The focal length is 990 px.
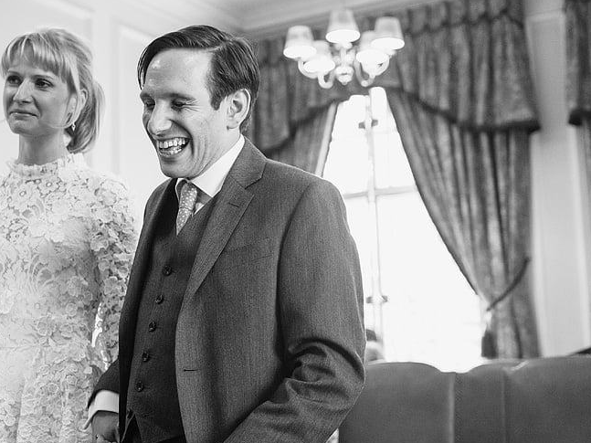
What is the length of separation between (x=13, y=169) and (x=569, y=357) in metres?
1.55

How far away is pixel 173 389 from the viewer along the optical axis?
147 centimetres

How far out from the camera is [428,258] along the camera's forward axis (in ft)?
22.3

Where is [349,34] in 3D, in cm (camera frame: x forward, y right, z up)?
(539, 29, 102)

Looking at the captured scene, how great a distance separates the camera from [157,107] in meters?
1.52

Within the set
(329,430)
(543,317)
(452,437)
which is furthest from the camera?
(543,317)

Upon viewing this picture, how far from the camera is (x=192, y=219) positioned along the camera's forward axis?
1.56m

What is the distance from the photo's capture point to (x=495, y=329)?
6.33 meters

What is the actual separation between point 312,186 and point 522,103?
201 inches

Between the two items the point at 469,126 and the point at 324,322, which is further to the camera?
the point at 469,126

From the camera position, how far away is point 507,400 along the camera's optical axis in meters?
2.65

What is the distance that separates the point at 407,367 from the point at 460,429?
0.84ft

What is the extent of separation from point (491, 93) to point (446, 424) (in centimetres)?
425

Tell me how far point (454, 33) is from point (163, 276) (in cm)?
545

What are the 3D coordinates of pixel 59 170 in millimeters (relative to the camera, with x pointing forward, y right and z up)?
(2018, -488, 106)

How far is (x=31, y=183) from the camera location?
202cm

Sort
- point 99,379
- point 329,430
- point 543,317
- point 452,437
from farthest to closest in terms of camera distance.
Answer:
point 543,317 > point 452,437 > point 99,379 > point 329,430

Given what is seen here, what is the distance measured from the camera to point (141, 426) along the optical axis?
1.49 m

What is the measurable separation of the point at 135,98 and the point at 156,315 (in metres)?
5.25

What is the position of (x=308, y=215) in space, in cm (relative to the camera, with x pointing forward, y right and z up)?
(148, 2, 1)

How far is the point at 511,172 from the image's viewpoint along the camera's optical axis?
6420 millimetres

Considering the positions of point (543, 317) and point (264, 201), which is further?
point (543, 317)

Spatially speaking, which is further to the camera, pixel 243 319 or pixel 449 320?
pixel 449 320
